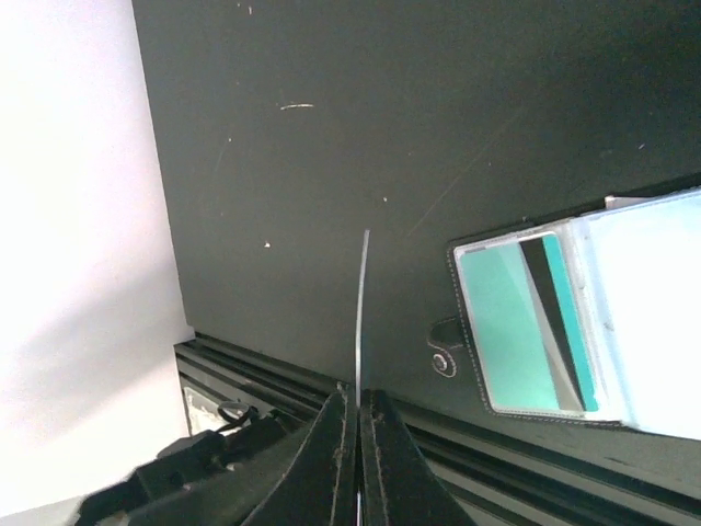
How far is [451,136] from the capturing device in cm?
23.5

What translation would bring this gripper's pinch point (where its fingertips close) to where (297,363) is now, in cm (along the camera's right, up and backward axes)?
(-4.8, -5.9, -30.4)

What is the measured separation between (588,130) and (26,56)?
648 mm

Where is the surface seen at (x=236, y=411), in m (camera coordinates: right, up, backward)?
(-0.131, -0.174, -0.507)

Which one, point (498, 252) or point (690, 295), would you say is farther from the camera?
point (498, 252)

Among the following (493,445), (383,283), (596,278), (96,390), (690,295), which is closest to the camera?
(690,295)

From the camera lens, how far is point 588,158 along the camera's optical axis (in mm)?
186

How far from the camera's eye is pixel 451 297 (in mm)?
255

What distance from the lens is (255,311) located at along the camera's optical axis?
44.3 cm

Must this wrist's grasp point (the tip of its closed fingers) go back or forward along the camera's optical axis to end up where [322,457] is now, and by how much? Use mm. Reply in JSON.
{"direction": "back", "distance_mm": 32}

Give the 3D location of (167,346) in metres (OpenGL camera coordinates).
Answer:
(-0.273, -0.126, -0.651)

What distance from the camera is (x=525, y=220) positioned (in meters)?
0.212

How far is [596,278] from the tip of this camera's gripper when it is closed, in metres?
0.140

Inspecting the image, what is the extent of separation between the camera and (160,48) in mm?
507

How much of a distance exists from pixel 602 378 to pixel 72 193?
628 millimetres

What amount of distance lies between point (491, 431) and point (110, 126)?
2.009 ft

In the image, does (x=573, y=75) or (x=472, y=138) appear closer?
(x=573, y=75)

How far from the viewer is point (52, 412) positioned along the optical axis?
557 millimetres

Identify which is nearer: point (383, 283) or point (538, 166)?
point (538, 166)

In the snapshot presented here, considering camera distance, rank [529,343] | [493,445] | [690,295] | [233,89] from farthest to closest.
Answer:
[233,89]
[493,445]
[529,343]
[690,295]

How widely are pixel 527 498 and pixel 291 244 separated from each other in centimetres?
24.9

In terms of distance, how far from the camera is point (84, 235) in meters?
0.578

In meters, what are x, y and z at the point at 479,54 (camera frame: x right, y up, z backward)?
(0.067, 0.106, -0.215)

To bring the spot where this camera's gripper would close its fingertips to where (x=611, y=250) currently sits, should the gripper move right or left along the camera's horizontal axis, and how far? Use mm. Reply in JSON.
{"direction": "right", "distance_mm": 108}

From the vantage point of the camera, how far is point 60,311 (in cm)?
56.1

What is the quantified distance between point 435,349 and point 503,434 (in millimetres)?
62
